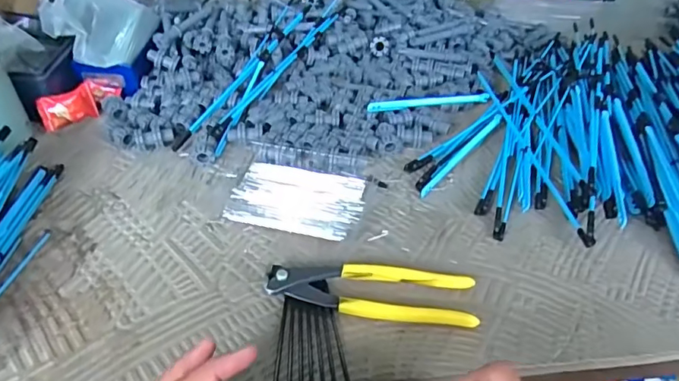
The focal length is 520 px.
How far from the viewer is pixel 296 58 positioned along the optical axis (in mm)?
637

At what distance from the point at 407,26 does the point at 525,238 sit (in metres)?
0.347

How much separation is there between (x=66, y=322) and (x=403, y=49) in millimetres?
479

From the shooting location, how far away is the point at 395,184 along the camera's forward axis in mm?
517

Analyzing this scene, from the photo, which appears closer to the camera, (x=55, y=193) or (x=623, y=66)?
(x=55, y=193)

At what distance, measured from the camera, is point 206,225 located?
0.477 meters

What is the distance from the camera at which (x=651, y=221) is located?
1.552 feet

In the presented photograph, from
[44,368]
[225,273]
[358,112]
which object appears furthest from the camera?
[358,112]

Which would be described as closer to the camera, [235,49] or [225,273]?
[225,273]

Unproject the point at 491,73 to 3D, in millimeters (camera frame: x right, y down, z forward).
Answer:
(188, -145, 643)

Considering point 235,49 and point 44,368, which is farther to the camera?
point 235,49

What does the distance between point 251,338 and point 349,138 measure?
0.775 feet

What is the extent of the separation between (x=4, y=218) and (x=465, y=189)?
42.1 centimetres

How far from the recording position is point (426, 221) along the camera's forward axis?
0.481m

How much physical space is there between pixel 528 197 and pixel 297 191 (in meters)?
0.221

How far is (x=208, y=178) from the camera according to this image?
0.523m

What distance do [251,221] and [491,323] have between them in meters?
0.226

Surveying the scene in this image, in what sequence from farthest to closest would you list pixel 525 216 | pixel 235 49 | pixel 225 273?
pixel 235 49 → pixel 525 216 → pixel 225 273

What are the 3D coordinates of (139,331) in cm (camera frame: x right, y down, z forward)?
(-15.4, 10.8, 39.9)

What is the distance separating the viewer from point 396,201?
0.499m

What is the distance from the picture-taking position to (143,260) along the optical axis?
17.58 inches

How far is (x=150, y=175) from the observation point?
1.721ft

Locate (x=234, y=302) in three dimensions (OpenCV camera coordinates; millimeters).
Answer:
(-85, 90, 418)
